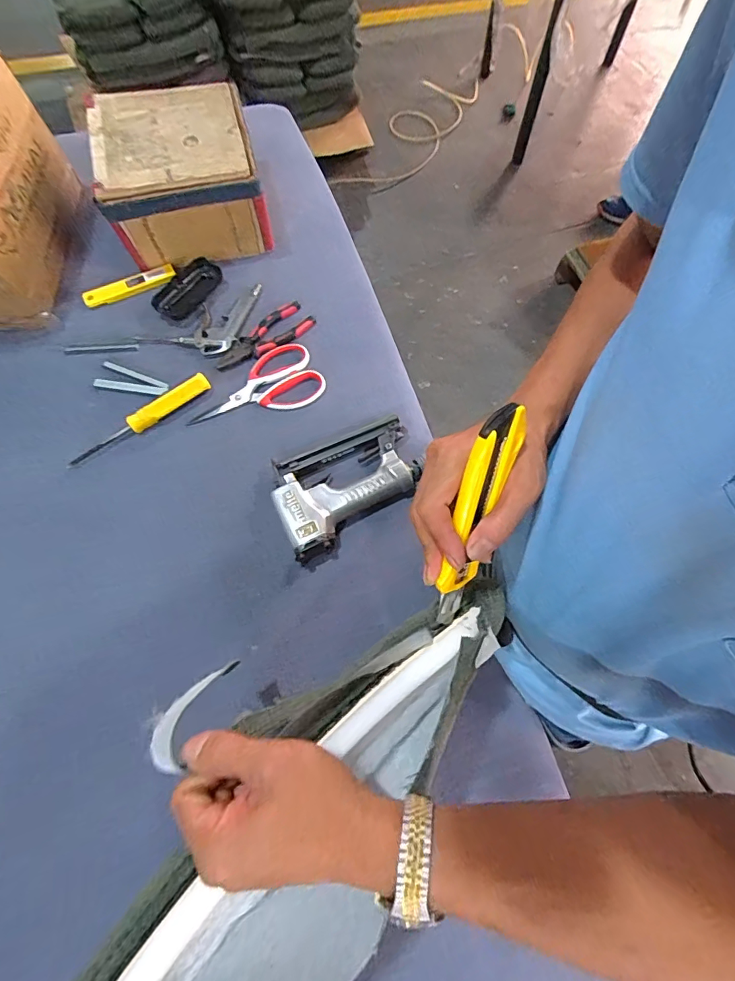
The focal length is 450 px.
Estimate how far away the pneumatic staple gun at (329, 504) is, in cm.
56.8
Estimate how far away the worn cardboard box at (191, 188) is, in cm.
68.5
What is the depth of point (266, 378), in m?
0.62
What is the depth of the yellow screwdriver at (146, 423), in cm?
60.0
